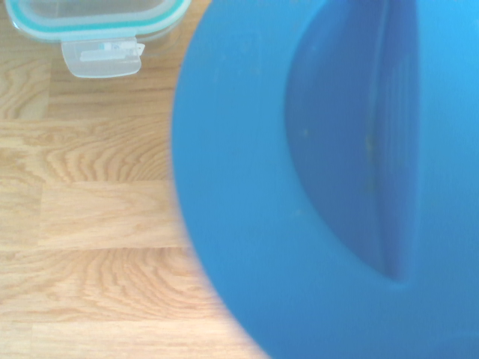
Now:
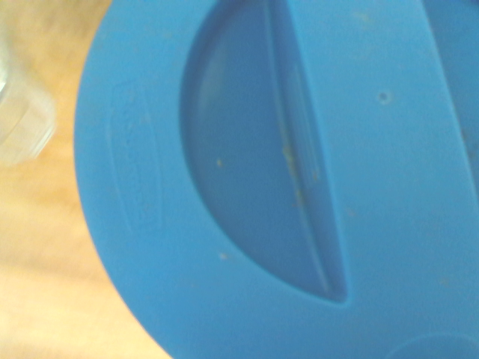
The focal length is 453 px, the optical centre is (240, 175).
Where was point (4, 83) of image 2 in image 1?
out of view
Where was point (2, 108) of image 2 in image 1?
out of view
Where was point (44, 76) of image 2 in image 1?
out of view
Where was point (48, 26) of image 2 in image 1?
out of view
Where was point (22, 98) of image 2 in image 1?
out of view
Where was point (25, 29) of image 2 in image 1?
out of view
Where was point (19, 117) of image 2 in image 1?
out of view
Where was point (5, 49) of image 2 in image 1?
out of view
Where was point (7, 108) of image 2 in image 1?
out of view
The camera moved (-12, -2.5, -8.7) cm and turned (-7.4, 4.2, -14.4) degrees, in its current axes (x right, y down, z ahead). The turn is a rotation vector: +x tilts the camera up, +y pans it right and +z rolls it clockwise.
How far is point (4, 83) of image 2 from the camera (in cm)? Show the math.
Match in image 1: out of view, so can't triangulate
Depth ≈ 39.4 cm
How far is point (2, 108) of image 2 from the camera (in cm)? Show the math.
Match in image 1: out of view, so can't triangulate
Depth ≈ 39.4 cm
